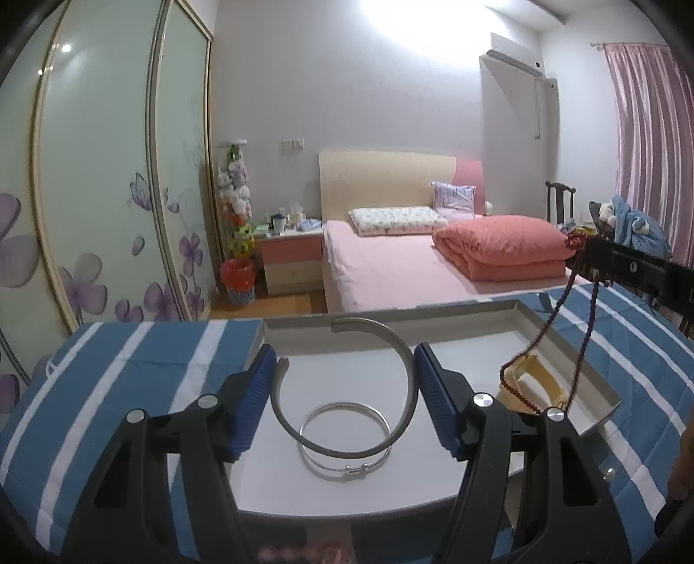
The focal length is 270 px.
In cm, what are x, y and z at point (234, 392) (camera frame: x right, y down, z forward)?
(-3.8, 3.7, 7.9)

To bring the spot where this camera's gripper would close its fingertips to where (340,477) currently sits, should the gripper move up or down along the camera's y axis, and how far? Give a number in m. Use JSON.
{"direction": "down", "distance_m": 0.100}

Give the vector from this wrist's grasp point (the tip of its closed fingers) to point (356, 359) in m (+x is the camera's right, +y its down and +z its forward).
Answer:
(0.010, 0.044, 0.139)

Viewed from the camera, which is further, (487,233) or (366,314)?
(487,233)

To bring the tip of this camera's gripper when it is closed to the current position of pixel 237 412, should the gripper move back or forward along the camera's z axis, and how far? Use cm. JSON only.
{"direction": "back", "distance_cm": 6.0}

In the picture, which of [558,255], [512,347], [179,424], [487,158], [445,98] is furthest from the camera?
[487,158]

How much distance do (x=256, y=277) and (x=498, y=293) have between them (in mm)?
1687

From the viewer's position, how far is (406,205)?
209.5cm

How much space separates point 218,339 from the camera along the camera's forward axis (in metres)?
0.298

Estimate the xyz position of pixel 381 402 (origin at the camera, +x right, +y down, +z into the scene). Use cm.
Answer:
(3.0, 10.4, 21.5)

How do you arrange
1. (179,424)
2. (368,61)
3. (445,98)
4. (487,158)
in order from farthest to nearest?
(487,158) → (445,98) → (368,61) → (179,424)

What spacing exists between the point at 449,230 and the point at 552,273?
0.630 m

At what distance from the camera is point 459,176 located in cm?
204.8

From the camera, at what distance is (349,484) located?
0.144 meters

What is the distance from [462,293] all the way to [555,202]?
79.19 inches

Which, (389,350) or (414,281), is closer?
(389,350)

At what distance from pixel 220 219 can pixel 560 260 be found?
7.579ft

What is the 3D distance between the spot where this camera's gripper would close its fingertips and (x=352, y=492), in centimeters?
10.5

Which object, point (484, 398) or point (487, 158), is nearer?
point (484, 398)

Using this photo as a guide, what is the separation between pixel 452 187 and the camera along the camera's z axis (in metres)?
2.002

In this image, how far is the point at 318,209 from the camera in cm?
209.3

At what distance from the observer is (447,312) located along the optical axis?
299 mm

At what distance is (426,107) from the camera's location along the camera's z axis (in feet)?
6.046

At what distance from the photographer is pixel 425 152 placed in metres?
2.008

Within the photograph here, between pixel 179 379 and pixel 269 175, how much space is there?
199.0 centimetres

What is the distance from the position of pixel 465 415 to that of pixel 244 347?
0.888 feet

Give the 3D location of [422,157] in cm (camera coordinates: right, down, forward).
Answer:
(62.3, -103.5, 197.2)
